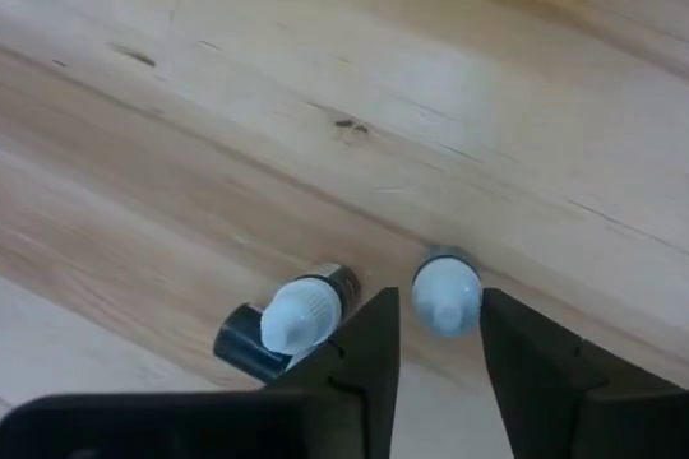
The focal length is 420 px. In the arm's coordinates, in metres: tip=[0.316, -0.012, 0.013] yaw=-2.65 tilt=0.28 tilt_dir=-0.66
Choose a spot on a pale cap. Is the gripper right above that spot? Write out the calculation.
Pale cap: pixel (445, 276)
Going straight down, the gripper lands at: (440, 303)
Error right in the picture ≈ 0.001 m
Error up in the picture ≈ 0.006 m
Picture right, in the arm's axes = (cos(yaw), sin(yaw)) = (cos(-2.65), sin(-2.65)) = (-0.882, -0.472)
Picture up, in the arm's axes = (-sin(yaw), cos(yaw)) = (0.472, -0.882)
Move = error right × picture right + error up × picture up = 0.001 × (-0.882, -0.472) + 0.006 × (0.472, -0.882) = (0.002, -0.006) m
Target = tip + move = (0.316, -0.012) + (0.002, -0.006) = (0.318, -0.018) m
Length of the move = √(0.002² + (-0.006)²) = 0.006 m
Lined up (within 0.02 m)? 0.006 < 0.02, so yes
